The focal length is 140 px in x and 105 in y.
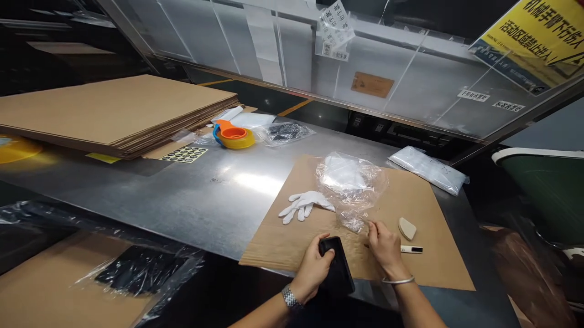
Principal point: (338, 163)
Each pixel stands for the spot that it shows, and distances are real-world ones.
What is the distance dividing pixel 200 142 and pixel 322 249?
64.7 cm

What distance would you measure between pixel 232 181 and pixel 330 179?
11.78 inches

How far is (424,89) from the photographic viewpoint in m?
0.49

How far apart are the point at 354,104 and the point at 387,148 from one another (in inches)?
11.94

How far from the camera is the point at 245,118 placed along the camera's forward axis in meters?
0.68

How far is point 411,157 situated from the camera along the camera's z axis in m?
0.65

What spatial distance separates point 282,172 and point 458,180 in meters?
0.69

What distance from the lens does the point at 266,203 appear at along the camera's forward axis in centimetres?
41.3

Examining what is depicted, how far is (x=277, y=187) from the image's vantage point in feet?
1.49

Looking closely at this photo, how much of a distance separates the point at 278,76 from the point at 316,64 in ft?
0.59

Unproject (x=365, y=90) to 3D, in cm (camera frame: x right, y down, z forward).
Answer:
(10.3, -37.6, 56.1)

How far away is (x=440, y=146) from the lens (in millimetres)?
1867

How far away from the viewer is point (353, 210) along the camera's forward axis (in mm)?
412

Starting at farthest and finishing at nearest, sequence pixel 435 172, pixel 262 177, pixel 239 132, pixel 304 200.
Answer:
pixel 435 172 → pixel 239 132 → pixel 262 177 → pixel 304 200

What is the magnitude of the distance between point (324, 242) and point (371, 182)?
286 millimetres

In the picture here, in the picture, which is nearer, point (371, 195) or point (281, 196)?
point (281, 196)

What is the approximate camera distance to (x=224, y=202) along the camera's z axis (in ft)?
1.30

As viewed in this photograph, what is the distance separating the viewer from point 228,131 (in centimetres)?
53.8

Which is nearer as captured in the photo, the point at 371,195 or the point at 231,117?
the point at 371,195

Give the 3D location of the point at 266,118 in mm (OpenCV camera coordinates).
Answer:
(-347, -285, 691)

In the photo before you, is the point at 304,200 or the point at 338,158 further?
the point at 338,158

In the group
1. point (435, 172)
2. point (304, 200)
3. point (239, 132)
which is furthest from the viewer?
point (435, 172)

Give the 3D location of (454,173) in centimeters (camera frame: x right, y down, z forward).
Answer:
(49.4, 5.3, 61.9)
